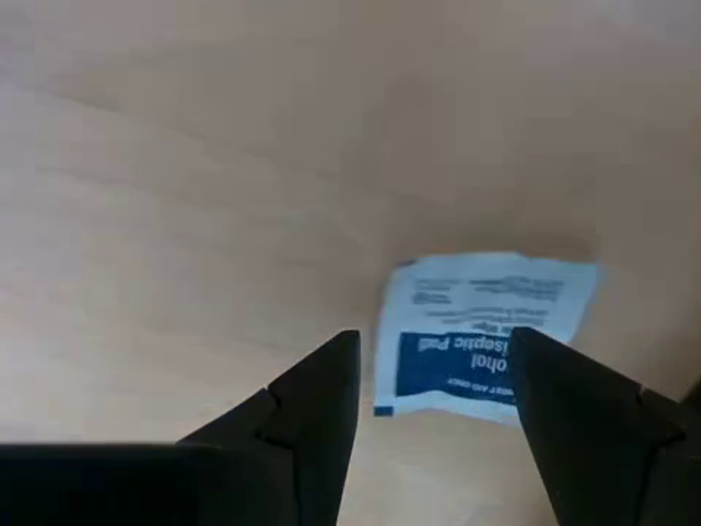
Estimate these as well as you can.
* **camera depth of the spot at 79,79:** 9.1 centimeters.
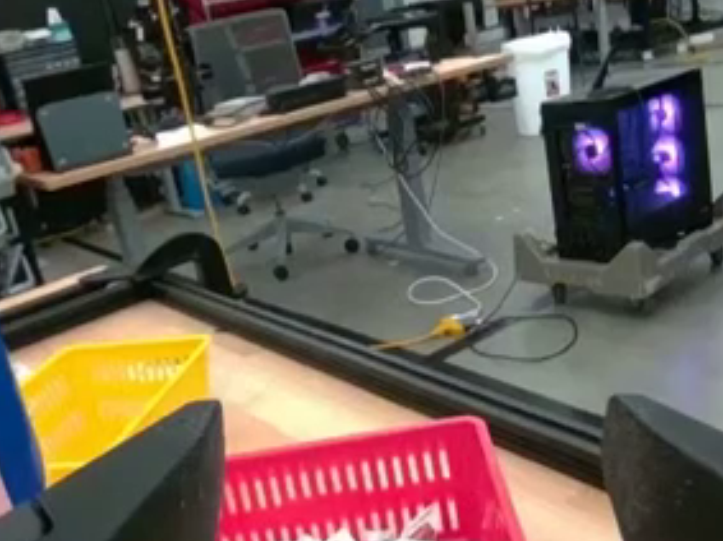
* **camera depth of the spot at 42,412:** 51.8 centimeters.
